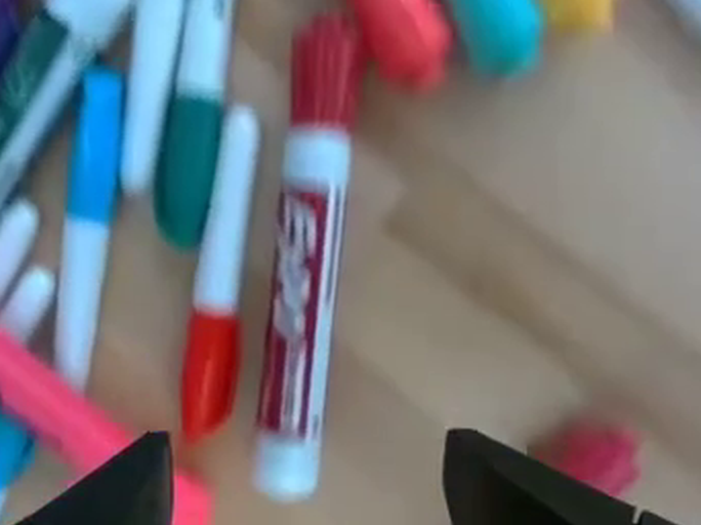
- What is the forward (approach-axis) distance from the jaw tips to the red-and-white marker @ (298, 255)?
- About 6.7 centimeters
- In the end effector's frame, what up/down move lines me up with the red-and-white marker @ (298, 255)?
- Up: 2.0 centimeters
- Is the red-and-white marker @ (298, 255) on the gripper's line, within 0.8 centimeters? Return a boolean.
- False
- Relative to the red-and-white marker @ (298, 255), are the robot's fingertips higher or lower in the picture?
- Lower
